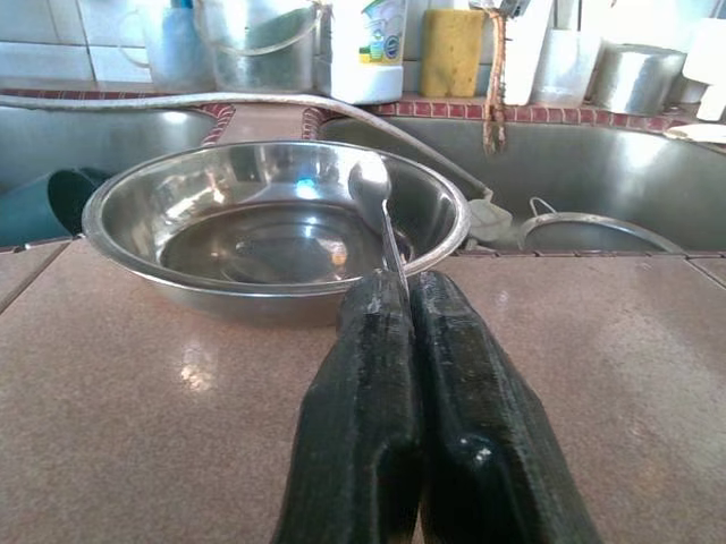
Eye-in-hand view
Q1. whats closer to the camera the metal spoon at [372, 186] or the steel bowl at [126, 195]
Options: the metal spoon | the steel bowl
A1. the steel bowl

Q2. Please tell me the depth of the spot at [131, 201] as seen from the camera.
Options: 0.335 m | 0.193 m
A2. 0.193 m

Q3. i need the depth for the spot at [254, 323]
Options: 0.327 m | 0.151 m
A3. 0.151 m

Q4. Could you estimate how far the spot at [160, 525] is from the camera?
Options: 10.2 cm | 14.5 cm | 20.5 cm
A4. 10.2 cm

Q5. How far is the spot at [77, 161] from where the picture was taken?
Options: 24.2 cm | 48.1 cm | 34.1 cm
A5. 48.1 cm

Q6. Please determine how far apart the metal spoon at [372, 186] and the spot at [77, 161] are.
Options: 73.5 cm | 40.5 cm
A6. 40.5 cm

